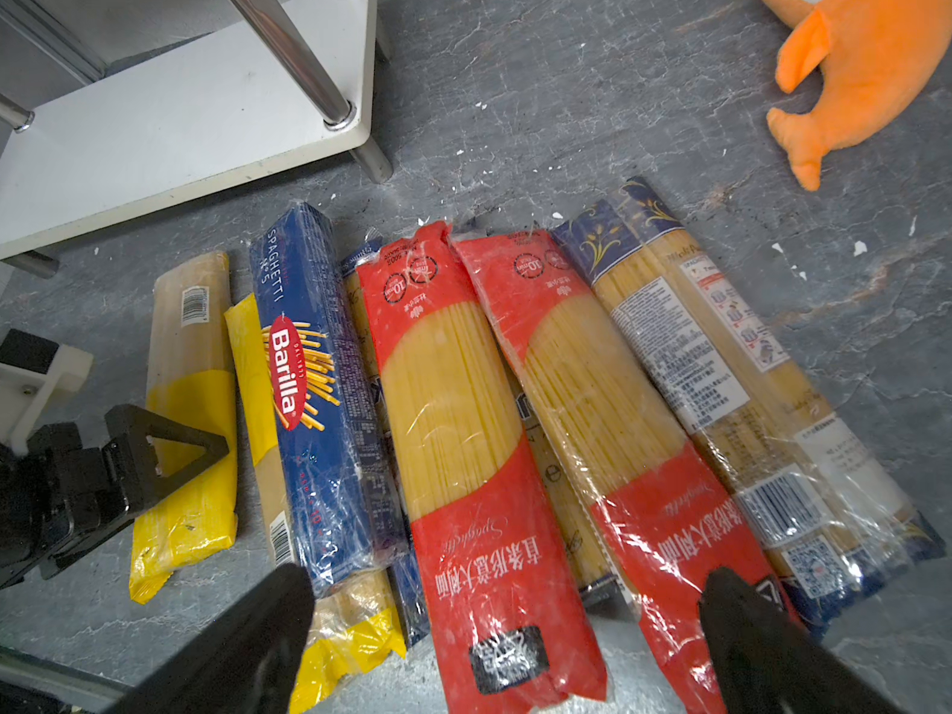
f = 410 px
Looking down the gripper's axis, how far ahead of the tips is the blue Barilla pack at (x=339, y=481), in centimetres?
12.2 cm

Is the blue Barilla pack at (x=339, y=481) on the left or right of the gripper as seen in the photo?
Left

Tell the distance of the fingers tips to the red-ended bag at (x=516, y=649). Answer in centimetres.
12.9 cm

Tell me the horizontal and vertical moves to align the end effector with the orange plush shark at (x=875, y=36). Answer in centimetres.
23.7 cm right; 13.8 cm up

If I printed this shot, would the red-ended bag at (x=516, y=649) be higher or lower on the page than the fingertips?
Lower

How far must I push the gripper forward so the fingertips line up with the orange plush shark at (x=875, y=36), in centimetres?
24.9 cm

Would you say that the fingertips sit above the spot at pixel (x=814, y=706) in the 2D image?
Yes

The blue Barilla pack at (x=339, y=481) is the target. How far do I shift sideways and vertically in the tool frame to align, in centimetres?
9.6 cm left; 8.5 cm down

